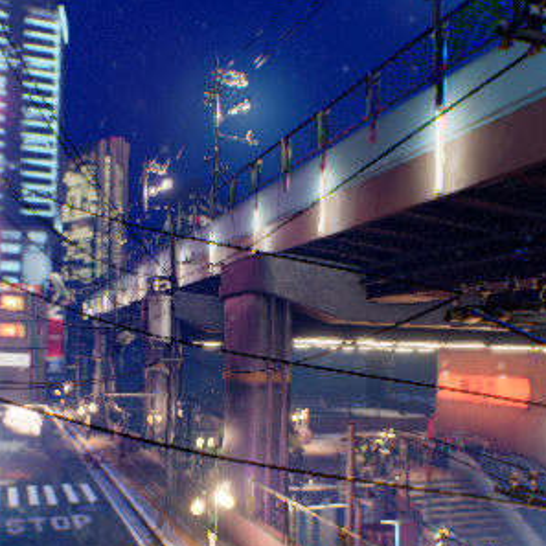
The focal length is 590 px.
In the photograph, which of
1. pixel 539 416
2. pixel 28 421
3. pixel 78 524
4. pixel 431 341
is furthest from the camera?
pixel 28 421

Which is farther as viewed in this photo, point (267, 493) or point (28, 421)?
point (28, 421)

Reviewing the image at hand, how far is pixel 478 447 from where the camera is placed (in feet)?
102

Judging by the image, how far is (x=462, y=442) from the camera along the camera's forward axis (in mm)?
34398

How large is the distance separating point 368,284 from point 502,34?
1551 centimetres

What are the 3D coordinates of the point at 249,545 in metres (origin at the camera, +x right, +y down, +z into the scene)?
(-0.69, 7.69, 15.71)

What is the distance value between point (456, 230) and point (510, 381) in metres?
17.8

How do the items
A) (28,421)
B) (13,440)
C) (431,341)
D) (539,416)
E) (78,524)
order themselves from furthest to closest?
(28,421) → (13,440) → (539,416) → (431,341) → (78,524)

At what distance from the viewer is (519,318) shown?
5.78m

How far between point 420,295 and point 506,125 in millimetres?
8708

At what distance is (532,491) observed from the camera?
7.31 meters

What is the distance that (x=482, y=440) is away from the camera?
109ft

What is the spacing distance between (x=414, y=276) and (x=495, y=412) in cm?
1756

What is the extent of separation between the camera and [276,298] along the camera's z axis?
21.0m

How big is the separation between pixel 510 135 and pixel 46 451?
29174 millimetres

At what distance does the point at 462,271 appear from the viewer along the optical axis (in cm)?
1789

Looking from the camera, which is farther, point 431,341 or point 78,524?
point 431,341

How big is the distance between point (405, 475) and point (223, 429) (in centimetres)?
835

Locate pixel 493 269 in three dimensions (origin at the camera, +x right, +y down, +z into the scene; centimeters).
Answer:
(583, 5, 1686)

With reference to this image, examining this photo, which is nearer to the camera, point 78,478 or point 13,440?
point 78,478

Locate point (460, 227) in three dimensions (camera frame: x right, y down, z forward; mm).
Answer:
(4745, -1047, 16259)

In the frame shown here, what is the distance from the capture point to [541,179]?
41.2 feet

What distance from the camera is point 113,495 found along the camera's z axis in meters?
22.5
